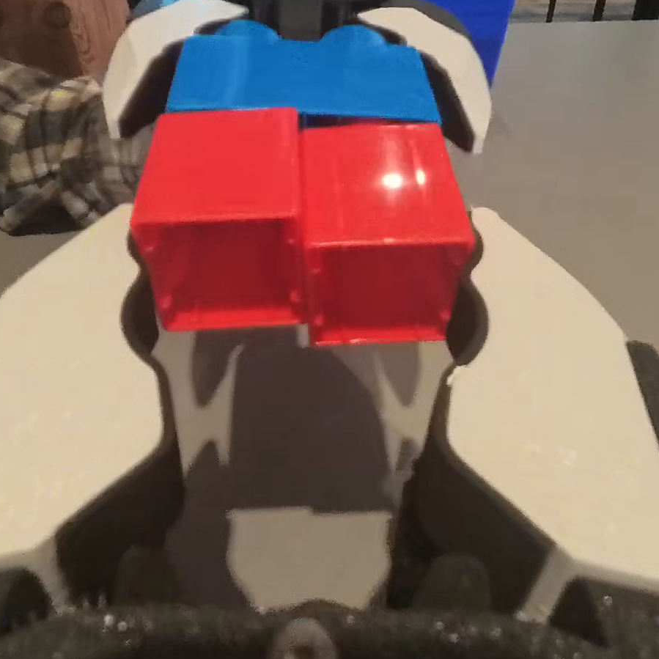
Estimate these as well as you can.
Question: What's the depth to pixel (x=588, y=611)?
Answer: Around 6.4 cm

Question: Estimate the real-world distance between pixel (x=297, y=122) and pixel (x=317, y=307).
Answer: Around 4.1 cm

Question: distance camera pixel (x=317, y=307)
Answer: Around 11.2 cm

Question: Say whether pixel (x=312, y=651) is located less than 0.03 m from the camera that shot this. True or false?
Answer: False

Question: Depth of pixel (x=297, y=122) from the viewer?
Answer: Around 12.2 cm

